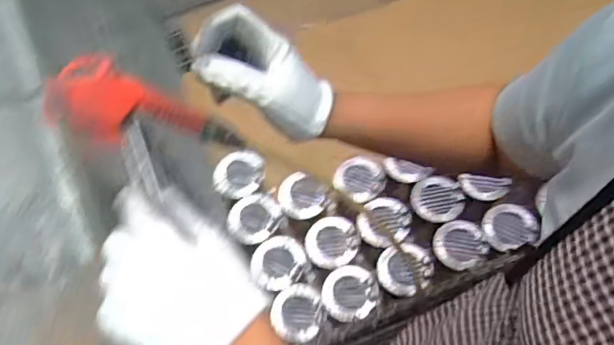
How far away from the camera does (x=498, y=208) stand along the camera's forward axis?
93.4cm

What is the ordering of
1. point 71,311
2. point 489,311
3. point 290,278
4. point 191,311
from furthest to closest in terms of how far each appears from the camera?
1. point 290,278
2. point 489,311
3. point 71,311
4. point 191,311

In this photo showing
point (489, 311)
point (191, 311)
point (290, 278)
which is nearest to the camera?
point (191, 311)

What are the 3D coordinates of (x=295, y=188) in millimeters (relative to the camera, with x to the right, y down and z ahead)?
(-20, 30, 954)

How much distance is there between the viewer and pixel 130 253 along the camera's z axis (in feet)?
1.166

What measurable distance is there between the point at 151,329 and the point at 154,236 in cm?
6.0

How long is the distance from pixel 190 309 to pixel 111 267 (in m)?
0.064

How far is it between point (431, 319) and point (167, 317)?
35.4cm

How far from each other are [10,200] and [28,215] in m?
0.034

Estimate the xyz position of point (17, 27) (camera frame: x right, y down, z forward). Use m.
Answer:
(-0.333, -0.166, 0.606)

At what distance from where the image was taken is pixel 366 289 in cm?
87.6

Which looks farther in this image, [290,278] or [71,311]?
[290,278]

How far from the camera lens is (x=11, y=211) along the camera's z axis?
57.1 centimetres

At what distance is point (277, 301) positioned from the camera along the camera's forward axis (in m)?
0.872

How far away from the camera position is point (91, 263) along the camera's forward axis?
0.457m

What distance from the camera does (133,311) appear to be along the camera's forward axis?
0.349m

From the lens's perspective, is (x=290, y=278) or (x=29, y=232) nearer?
(x=29, y=232)

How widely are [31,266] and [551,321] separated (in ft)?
1.530

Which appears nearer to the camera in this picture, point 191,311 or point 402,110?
point 191,311

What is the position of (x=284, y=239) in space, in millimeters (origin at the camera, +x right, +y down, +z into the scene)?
(-39, 116, 919)

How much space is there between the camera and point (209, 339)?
13.20 inches

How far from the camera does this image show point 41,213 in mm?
553

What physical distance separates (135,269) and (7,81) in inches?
15.51
